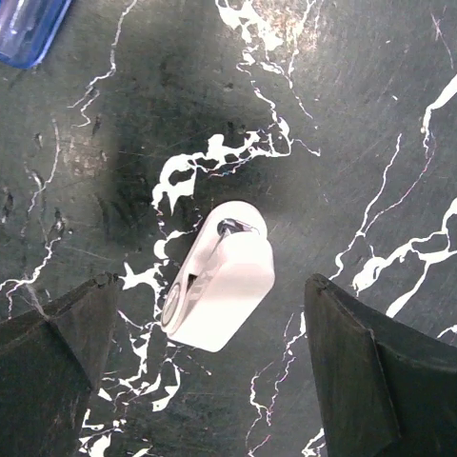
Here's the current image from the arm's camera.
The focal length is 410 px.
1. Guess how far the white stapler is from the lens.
approximately 153 mm
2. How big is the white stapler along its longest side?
approximately 65 mm
